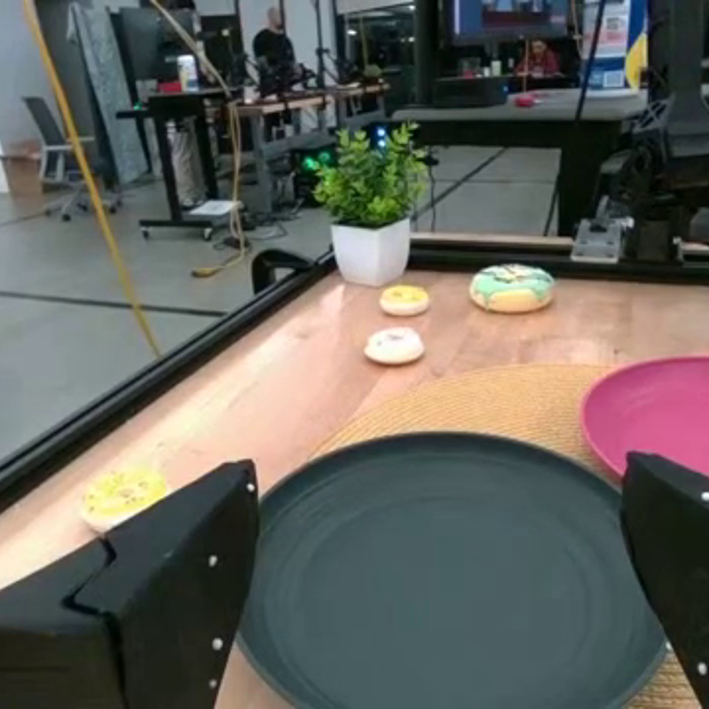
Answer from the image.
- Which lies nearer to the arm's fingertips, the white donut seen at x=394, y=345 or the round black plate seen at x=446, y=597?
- The round black plate
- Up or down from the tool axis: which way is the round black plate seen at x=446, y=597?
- Down
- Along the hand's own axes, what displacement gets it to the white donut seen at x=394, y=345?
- Right 0.005 m, then down 0.117 m, then forward 0.416 m
